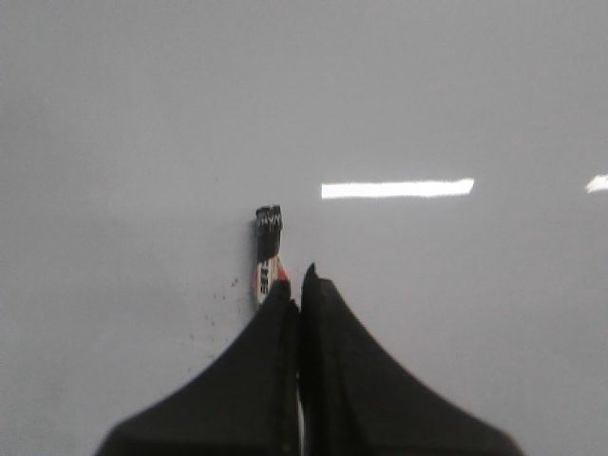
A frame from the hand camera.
Find the distance between the spot at (156, 85) and the camera. In millimetres, please. Digits only.

390

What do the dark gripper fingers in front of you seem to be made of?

Black plastic or rubber

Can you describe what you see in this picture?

A dark gripper points at a small, slim, pen-like object with a black end and a pale section, on a plain grey surface with bright strips of light beyond it.

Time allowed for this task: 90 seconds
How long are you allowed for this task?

90 seconds

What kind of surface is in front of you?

It is a plain, pale grey surface with a few small dark specks.

